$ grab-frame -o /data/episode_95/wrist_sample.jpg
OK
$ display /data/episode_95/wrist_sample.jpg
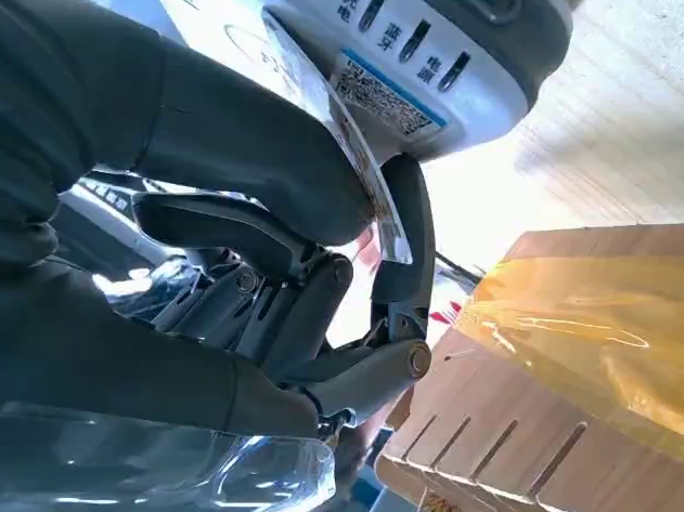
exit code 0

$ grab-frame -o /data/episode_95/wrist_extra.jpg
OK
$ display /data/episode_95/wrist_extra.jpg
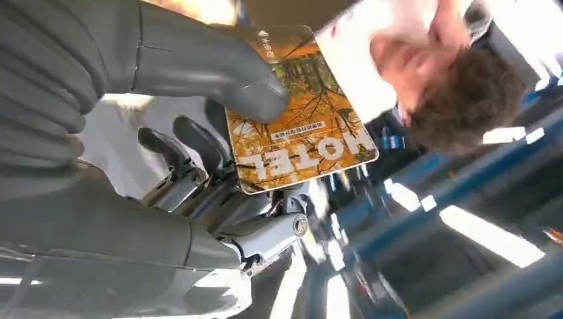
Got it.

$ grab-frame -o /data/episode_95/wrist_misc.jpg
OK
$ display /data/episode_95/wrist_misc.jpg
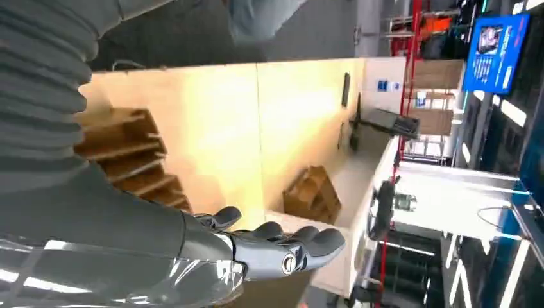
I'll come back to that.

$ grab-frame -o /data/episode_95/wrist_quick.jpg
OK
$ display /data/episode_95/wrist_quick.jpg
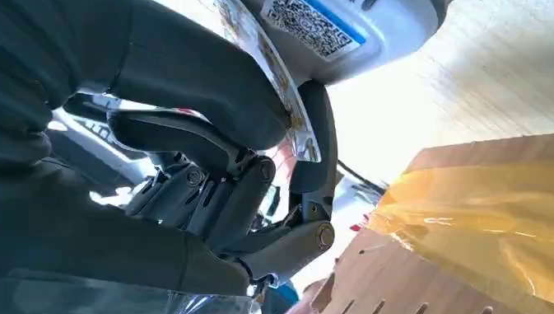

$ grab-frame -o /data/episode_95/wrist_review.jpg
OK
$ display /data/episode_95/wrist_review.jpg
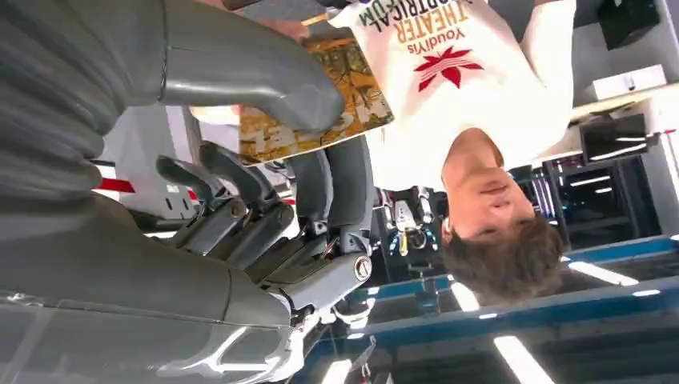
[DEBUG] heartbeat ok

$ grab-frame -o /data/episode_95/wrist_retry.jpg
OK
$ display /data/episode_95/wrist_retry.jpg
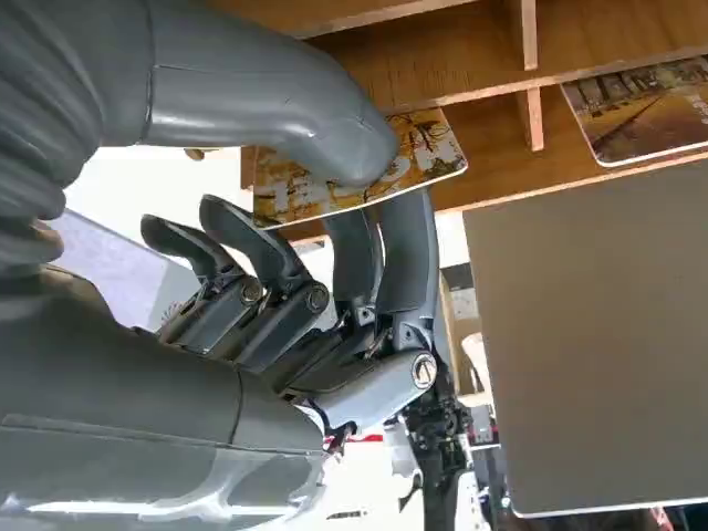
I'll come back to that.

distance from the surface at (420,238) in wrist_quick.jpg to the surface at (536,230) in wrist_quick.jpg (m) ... 0.055
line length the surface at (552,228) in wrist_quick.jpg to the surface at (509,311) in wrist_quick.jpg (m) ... 0.026
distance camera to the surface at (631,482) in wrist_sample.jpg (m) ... 0.092
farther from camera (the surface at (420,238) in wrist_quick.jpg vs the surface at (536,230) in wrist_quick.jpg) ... surface at (420,238) in wrist_quick.jpg
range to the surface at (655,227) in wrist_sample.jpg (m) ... 0.134
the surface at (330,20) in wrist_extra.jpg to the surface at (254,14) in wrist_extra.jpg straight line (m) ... 0.078
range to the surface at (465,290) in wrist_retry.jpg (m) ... 2.986
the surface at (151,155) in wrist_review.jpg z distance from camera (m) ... 1.325
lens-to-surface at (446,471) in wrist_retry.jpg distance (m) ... 1.948
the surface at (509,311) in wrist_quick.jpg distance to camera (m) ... 0.093
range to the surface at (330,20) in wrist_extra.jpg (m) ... 0.253
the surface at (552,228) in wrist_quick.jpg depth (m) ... 0.095
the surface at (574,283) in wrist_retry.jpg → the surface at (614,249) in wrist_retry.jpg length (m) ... 0.032
